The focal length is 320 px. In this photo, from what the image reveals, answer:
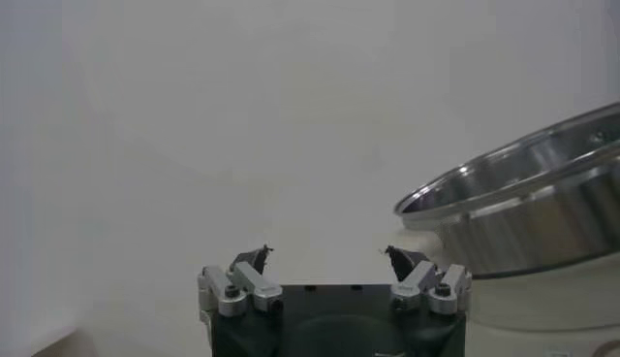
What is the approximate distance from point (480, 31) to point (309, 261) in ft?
2.21

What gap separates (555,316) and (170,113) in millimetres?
635

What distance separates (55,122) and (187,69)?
252mm

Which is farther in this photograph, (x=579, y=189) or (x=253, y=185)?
(x=253, y=185)

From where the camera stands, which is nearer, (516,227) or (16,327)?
(516,227)

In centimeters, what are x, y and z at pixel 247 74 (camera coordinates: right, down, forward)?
(-12.6, -21.9, 64.0)

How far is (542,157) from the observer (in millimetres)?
458

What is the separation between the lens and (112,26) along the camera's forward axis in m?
0.60

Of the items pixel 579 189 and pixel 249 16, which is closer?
pixel 579 189

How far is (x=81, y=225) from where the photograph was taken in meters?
0.57

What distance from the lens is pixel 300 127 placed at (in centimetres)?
65.7

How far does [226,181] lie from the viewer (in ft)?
2.04

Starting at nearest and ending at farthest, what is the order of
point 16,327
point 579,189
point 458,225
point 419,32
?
point 579,189, point 458,225, point 16,327, point 419,32

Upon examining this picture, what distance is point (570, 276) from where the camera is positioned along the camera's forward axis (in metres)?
0.25

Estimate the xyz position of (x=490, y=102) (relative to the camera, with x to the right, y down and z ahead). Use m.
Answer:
(0.428, -0.192, 0.752)

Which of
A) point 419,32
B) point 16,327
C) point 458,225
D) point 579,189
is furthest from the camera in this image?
point 419,32

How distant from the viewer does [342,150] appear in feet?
2.21

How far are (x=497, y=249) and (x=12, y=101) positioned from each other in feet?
2.54

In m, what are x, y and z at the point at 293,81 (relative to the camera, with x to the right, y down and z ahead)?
(-0.035, -0.211, 0.659)

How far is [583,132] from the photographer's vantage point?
422 millimetres

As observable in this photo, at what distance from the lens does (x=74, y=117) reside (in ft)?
1.90

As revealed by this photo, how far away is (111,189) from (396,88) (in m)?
0.61

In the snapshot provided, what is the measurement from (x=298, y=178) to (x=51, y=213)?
17.82 inches
